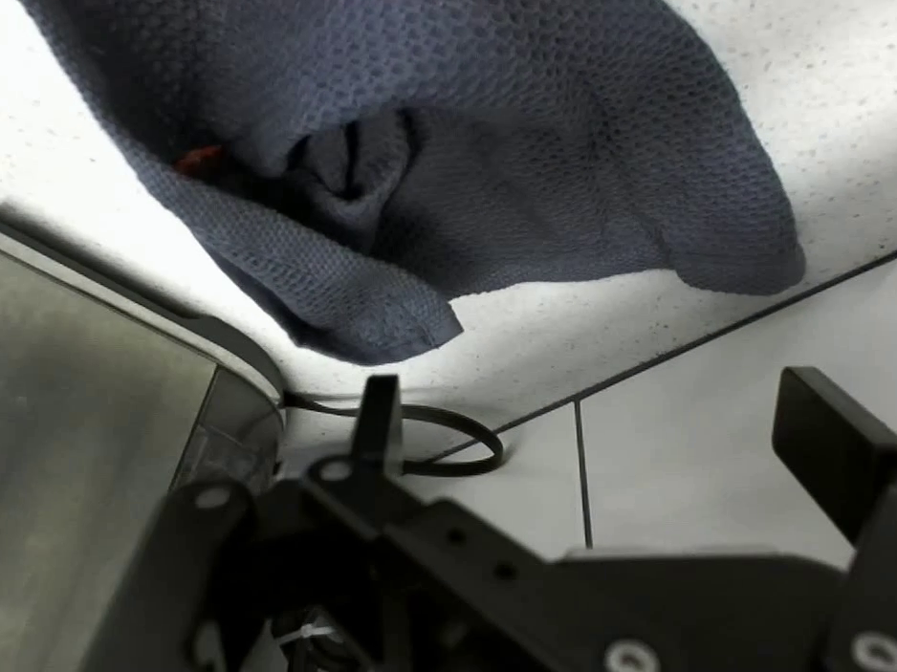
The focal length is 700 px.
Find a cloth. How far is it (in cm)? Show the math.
Location: (415, 144)
Edge pixels: (138, 173), (775, 173)
Size in pixels = 775 - 138 = 637 px
Actual size ≈ 23.8 cm
Depth = focal length × actual size / size in pixels = 700 × 23.8 / 637 = 26.2 cm
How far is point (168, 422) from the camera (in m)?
0.34
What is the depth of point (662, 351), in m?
0.41
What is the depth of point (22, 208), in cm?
33.2
